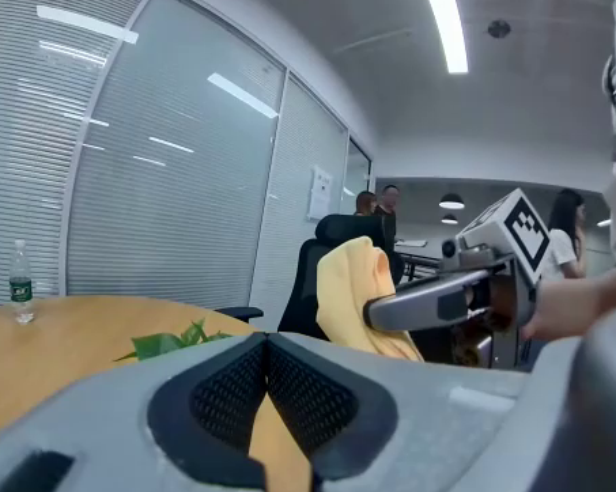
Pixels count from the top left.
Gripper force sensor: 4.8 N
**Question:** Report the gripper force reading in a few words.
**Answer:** 4.8 N

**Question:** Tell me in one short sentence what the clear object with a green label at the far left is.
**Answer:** It is a plastic water bottle.

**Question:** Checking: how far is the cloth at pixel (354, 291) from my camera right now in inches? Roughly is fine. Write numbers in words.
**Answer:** seven inches

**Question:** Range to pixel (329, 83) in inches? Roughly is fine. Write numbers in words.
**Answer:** seventy-three inches

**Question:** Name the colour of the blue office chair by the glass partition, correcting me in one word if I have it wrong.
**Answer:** Black

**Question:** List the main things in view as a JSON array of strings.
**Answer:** ["water bottle", "round table", "green leaves", "office chair", "cloth", "gripper", "black-and-white marker", "glass partition", "sheet of paper", "people", "ceiling lights"]

